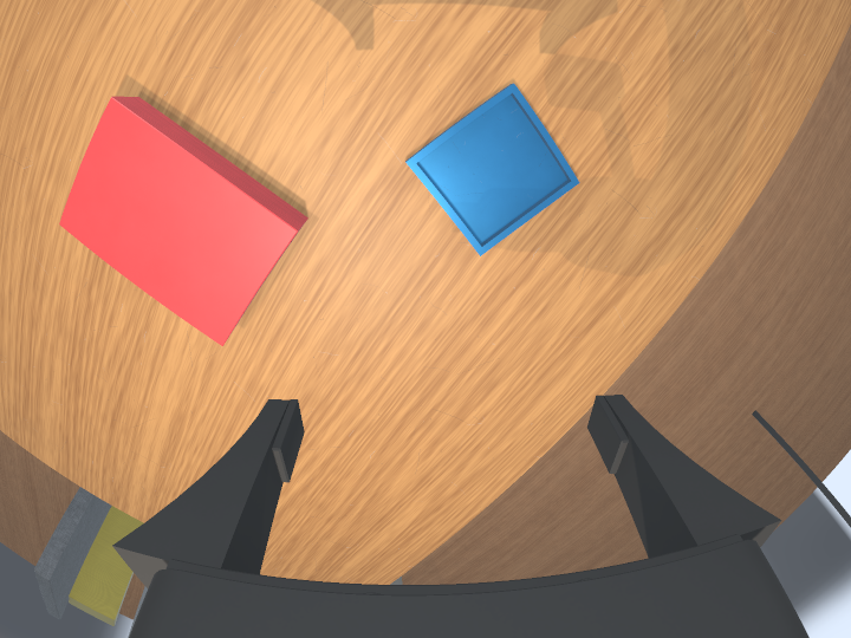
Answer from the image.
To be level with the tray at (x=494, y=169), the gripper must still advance 30 centimeters.
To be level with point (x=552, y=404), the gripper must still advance 31 centimeters.
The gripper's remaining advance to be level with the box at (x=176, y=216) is 24 centimeters.
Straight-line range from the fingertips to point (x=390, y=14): 35 centimeters.
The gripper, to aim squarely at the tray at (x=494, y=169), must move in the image up.
